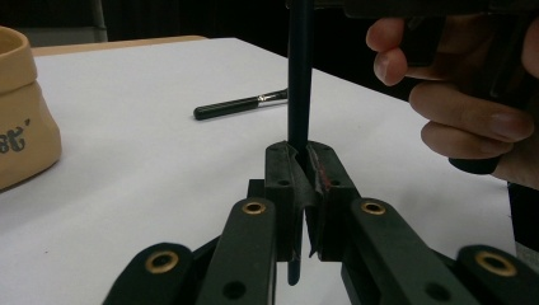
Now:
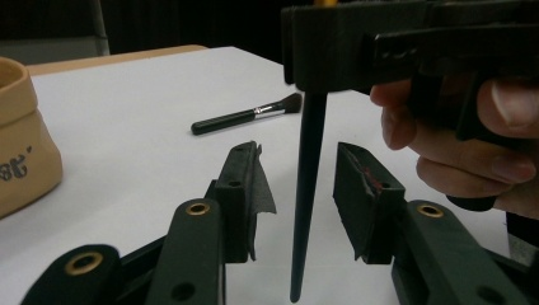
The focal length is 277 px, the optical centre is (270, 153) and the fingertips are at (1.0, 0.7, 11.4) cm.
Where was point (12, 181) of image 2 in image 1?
[9, 154]
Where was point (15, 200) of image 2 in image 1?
[13, 174]
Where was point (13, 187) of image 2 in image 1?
[10, 160]
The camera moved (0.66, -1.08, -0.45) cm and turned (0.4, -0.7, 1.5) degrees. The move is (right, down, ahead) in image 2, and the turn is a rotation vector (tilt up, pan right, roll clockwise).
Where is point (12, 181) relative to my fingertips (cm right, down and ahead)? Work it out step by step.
Match in image 1: (9, 154)
Lens distortion: small
Without the rotation = (9, 154) rotated by (-0.4, 0.7, -1.5) degrees = (15, 163)
Parallax in y = 163 − 181 = -18 px
Pixels from centre = 163 − 153 = 10 px
Depth = (focal length × move down − pixels from centre × move ahead) ÷ parallax = (277 × (-1.08) − 10 × (-0.45)) ÷ (-18) = (-299.16 − (-4.5)) ÷ (-18) = -294.66 ÷ (-18) = 16.4 cm
Right of the camera ≈ -15.5 cm
Down from the camera ≈ 1.6 cm
Offset = (right, down, depth) − fingertips = (-15.5, 1.6, 16.4) − (1.0, 0.7, 11.4) = (-16.5, 0.9, 5.0) cm
Is that point where the fingertips would close? no
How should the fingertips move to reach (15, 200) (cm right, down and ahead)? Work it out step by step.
Match in image 1: (13, 174)
Lens distortion: small
Without the rotation = (13, 174) rotated by (-0.4, 0.7, -1.5) degrees = (20, 182)
Parallax in y = 182 − 200 = -18 px
Pixels from centre = 182 − 153 = 29 px
Depth = (focal length × move down − pixels from centre × move ahead) ÷ parallax = (277 × (-1.08) − 29 × (-0.45)) ÷ (-18) = (-299.16 − (-13.05)) ÷ (-18) = -286.11 ÷ (-18) = 15.9 cm
Right of the camera ≈ -14.8 cm
Down from the camera ≈ 2.7 cm
Offset = (right, down, depth) − fingertips = (-14.8, 2.7, 15.9) − (1.0, 0.7, 11.4) = (-15.8, 2.0, 4.5) cm
Is that point where the fingertips would close? no
